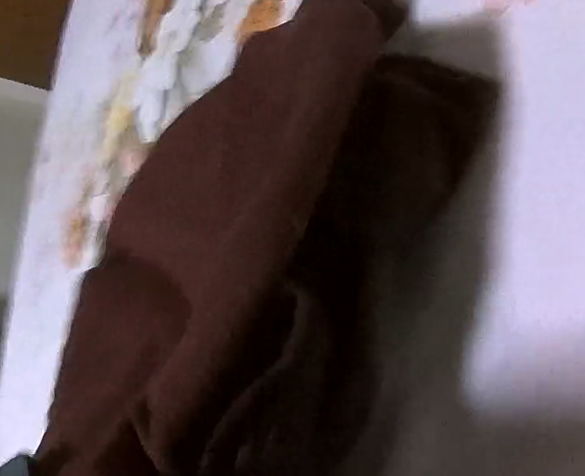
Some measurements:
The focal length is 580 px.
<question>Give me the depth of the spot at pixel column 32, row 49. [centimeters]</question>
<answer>The depth is 227.7 centimeters.</answer>
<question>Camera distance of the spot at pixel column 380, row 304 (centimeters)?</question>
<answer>About 22.1 centimeters from the camera.</answer>
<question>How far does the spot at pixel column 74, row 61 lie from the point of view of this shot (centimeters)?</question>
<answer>100.4 centimeters.</answer>
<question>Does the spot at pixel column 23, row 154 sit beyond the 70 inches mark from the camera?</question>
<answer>yes</answer>
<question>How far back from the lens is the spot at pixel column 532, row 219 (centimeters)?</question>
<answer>Roughly 17.7 centimeters from the viewpoint.</answer>
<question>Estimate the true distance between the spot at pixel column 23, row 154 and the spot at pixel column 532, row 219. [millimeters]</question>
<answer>Somewhere around 2737 millimeters.</answer>
